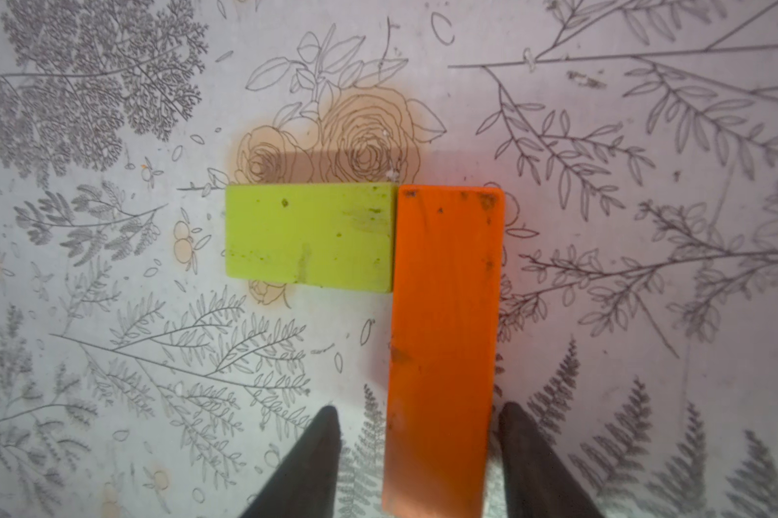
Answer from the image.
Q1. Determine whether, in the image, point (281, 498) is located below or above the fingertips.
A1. below

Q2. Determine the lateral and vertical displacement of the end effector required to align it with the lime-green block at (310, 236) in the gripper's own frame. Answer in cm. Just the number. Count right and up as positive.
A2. (-3.4, 4.4)

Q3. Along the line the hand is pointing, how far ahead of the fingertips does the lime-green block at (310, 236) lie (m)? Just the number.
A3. 0.028

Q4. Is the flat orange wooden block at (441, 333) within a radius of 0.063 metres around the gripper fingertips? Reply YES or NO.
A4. YES

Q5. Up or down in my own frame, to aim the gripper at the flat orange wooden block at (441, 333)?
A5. up

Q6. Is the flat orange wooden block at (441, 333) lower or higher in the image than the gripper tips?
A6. higher

